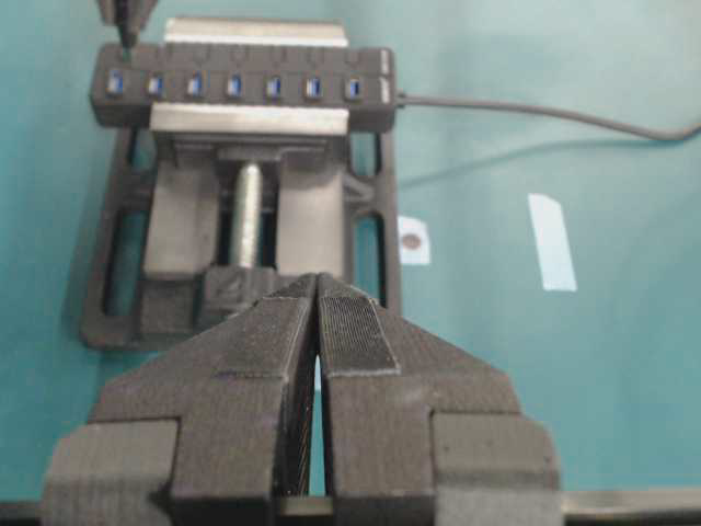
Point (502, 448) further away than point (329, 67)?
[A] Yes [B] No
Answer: B
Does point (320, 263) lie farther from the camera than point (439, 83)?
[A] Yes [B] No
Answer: B
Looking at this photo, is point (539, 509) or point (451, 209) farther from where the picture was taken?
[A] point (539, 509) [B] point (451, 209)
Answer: B
